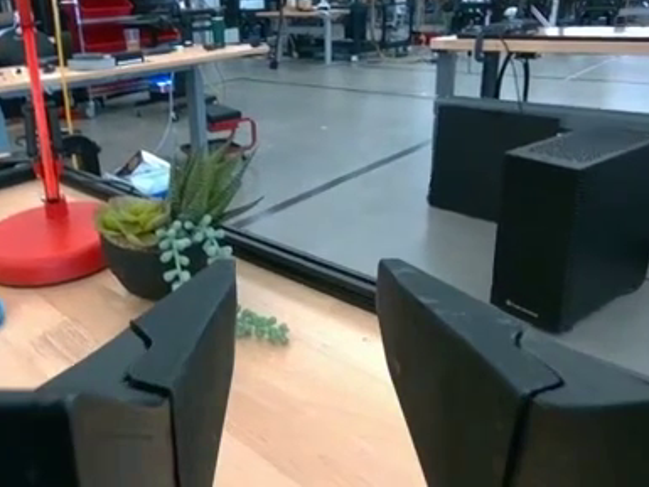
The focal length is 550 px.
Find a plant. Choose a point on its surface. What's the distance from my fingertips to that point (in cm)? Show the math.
Where the fingertips would meet: pixel (305, 278), depth ≈ 10.9 cm
Plant: pixel (132, 218), depth ≈ 43.5 cm
Ahead = object depth - fingertip depth = 43.5 - 10.9 = 32.6 cm
Right of the fingertips ≈ -10.6 cm
Down from the fingertips ≈ 0.7 cm
Straight-line distance = √(ahead² + right² + down²) = √(32.6² + (-10.6)² + 0.7²) = 34.3 cm
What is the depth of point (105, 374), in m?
0.061
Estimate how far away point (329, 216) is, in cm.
263.7
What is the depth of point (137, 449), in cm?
4.7
